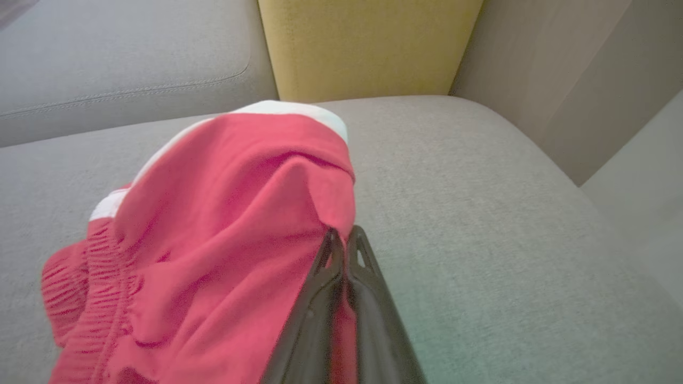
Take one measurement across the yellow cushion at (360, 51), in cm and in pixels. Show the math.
Real span ≈ 30.2 cm
Endpoints: (269, 51), (463, 51)
Span in pixels = 463 − 269 = 194 px
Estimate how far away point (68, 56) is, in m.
0.395
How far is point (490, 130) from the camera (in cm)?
31.4
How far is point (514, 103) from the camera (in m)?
0.375
